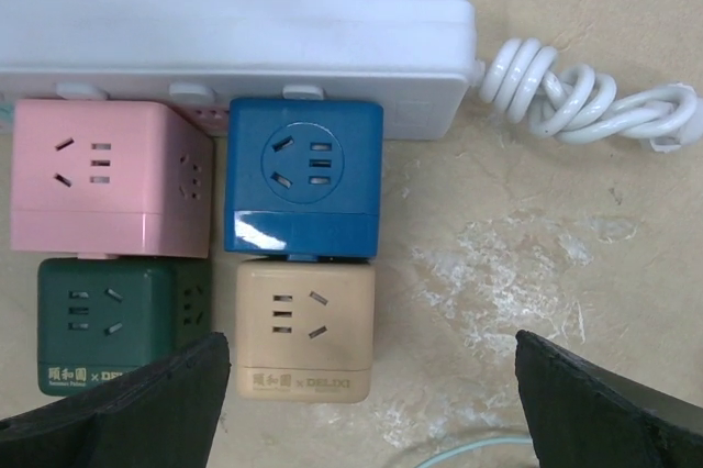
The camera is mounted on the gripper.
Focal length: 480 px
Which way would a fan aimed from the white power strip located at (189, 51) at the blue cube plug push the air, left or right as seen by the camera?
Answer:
Right.
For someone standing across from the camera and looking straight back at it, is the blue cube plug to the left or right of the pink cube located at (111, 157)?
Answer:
Left.
